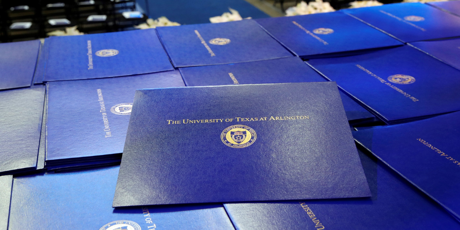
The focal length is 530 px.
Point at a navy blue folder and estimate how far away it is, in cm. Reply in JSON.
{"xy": [238, 146], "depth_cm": 69.2}
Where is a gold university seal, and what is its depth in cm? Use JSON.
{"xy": [238, 136], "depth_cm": 70.4}
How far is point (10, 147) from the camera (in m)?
0.719
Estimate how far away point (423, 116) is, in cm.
80.9
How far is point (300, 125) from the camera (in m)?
0.719
